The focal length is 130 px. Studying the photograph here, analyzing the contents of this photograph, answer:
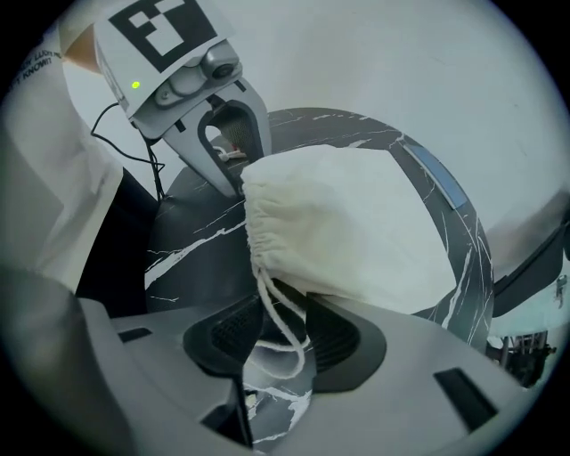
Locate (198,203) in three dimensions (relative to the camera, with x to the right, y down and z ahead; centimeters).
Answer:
(-12.1, -3.4, 16.8)

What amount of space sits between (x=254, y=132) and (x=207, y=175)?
0.068m

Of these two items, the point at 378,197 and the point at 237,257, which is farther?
the point at 378,197

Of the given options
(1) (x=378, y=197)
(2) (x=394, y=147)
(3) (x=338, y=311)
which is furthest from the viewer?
(2) (x=394, y=147)

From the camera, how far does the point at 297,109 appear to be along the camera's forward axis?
1.056ft

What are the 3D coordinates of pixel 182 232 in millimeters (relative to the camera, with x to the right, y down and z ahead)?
(-131, 7, 148)

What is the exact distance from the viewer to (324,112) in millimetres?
322

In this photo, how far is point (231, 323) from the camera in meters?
0.065

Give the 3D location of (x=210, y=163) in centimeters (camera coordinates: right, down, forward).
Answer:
(-6.8, -6.0, 10.9)

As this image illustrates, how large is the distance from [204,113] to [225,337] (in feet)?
0.547

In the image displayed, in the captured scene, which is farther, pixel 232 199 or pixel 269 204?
pixel 232 199

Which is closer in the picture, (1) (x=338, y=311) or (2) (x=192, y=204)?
(1) (x=338, y=311)

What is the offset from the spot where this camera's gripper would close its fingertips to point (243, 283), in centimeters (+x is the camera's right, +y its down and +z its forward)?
(-3.3, 0.3, 1.9)

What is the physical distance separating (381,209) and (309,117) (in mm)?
314

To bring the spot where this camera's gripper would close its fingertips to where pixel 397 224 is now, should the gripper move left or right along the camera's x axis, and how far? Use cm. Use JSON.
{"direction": "right", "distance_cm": 16.0}

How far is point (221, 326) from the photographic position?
0.058m

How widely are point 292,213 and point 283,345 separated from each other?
0.414 ft

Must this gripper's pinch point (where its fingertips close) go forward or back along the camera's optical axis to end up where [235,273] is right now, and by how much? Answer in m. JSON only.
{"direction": "forward", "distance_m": 0.023}

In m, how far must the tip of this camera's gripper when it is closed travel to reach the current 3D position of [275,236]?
0.046

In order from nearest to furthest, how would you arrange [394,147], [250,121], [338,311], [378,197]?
[338,311], [250,121], [378,197], [394,147]

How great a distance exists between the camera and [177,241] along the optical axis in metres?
0.143

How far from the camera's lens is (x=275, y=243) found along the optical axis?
11.0cm

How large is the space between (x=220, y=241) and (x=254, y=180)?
7.9 cm

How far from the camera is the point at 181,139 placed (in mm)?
82

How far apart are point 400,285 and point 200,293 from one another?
218 mm

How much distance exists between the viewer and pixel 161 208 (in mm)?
166

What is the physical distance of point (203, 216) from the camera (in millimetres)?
158
